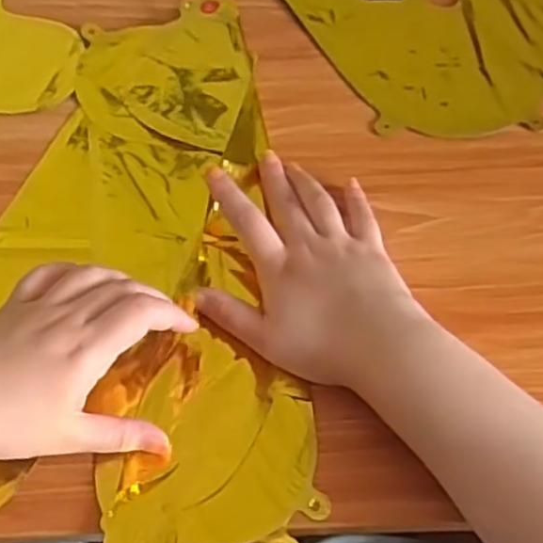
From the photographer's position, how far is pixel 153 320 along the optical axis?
0.387 m

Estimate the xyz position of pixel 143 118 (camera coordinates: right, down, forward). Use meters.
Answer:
(-0.091, -0.106, 0.523)

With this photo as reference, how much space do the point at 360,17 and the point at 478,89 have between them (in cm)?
10.6

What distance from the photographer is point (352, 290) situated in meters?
0.410

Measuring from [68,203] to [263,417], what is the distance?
19.6 centimetres

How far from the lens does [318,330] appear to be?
15.92 inches

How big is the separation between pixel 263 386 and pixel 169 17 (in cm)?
30.2

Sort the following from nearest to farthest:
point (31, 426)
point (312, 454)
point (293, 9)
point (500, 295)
point (31, 426), point (312, 454), point (500, 295), point (293, 9)

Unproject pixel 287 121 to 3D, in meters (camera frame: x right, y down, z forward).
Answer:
(0.010, -0.104, 0.529)

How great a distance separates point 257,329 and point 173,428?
0.075 m

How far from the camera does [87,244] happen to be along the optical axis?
1.555ft

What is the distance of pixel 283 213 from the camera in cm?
46.5

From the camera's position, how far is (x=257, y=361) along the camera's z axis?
431 mm

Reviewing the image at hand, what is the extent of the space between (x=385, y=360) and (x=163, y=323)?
12.1cm

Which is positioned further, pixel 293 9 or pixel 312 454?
pixel 293 9

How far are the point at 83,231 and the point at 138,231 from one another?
0.037 m

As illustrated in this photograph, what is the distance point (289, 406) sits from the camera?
41.6cm

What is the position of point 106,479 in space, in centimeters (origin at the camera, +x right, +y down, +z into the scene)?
(-9.1, 11.5, 38.9)

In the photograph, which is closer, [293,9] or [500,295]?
[500,295]

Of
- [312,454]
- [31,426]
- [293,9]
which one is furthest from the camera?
[293,9]

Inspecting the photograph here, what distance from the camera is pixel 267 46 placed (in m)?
0.560

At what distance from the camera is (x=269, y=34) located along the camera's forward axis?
0.566 meters
